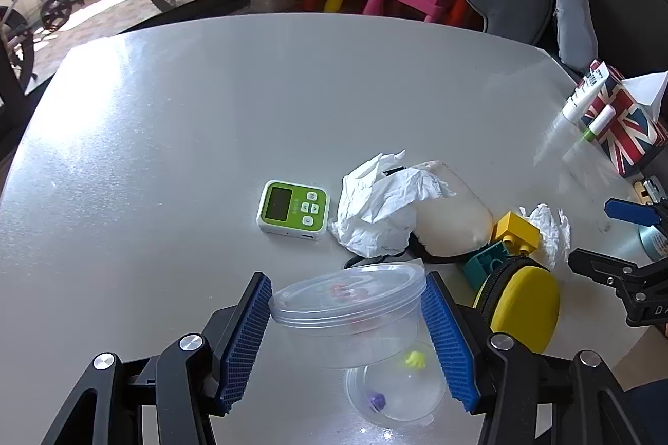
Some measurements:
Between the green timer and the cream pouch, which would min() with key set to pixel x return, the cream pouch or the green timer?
The green timer

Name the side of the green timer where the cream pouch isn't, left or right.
Left

